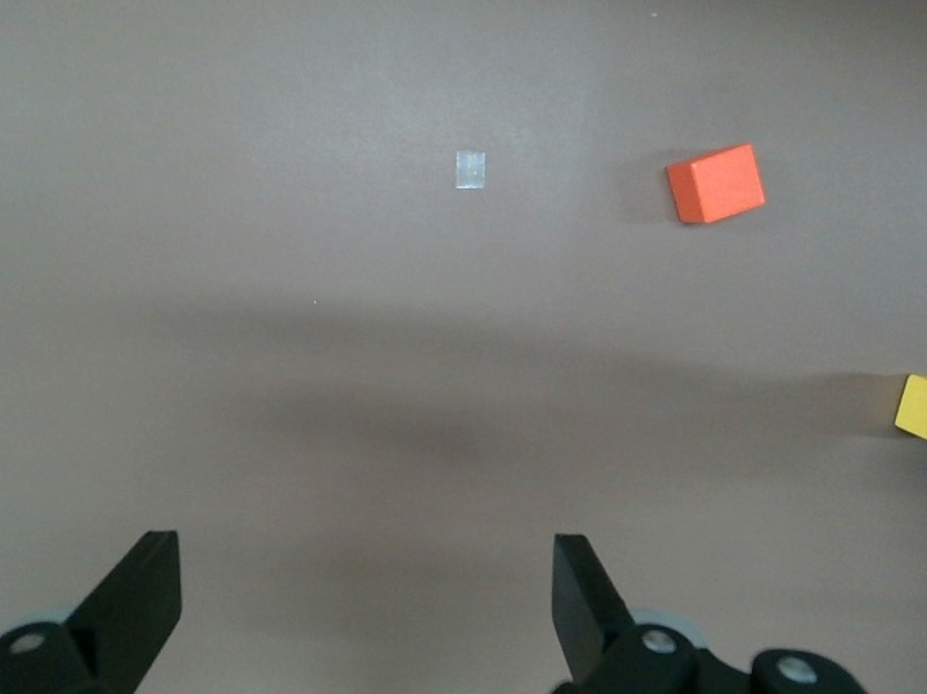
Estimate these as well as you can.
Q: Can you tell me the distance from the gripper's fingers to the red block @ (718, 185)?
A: Looks like 16.8 in.
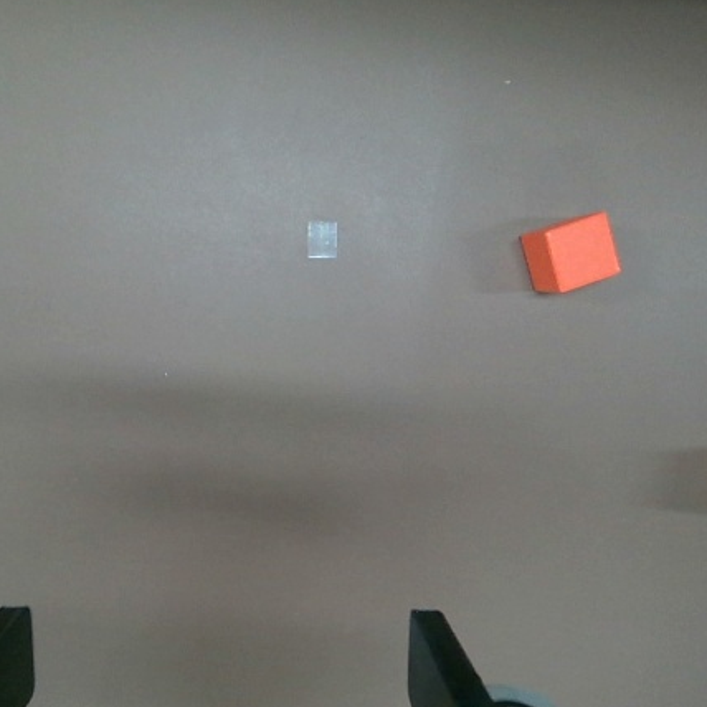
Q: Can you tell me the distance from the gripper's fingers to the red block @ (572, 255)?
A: Looks like 16.7 in.
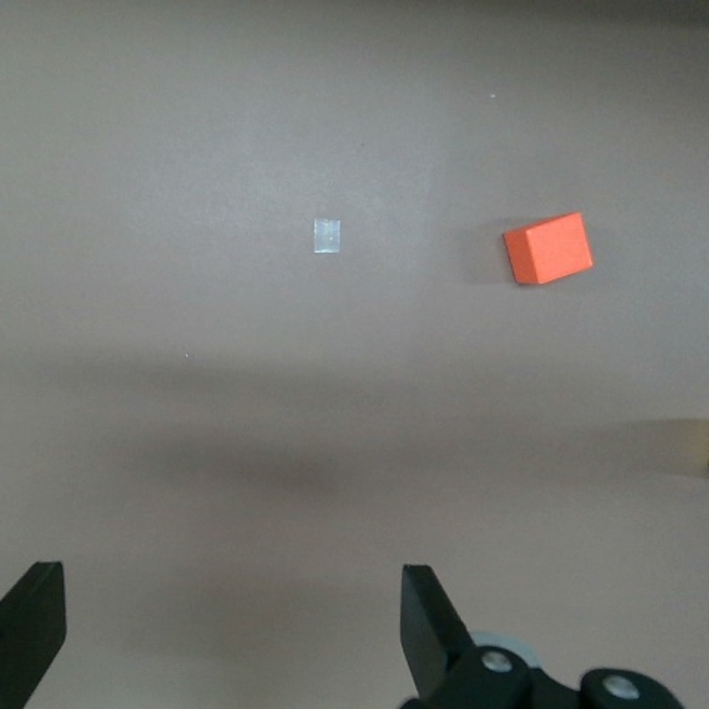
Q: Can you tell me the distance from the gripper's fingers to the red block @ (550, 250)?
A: Looks like 16.8 in.
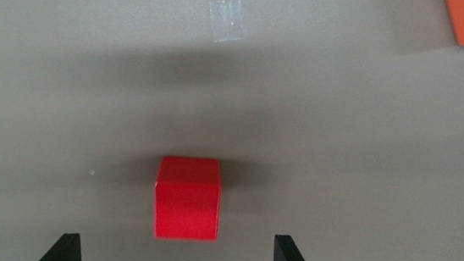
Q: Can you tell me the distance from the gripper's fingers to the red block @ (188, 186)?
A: Looks like 2.9 in.
